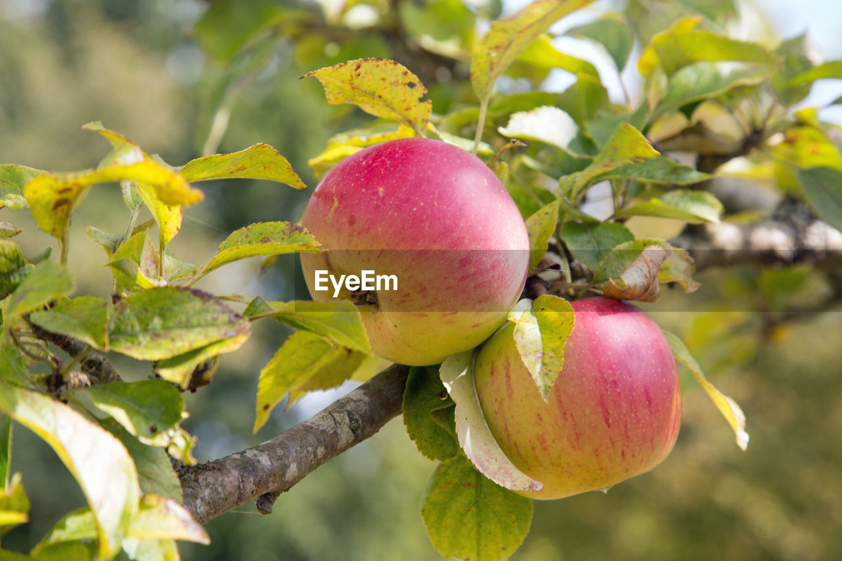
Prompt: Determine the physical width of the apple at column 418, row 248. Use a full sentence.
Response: Measured across, the apple at column 418, row 248 comes to 8.1cm.

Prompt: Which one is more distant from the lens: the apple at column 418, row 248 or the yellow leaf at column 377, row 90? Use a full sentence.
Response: In terms of distance to the camera, between the apple at column 418, row 248 and the yellow leaf at column 377, row 90 the larger belongs to the yellow leaf.

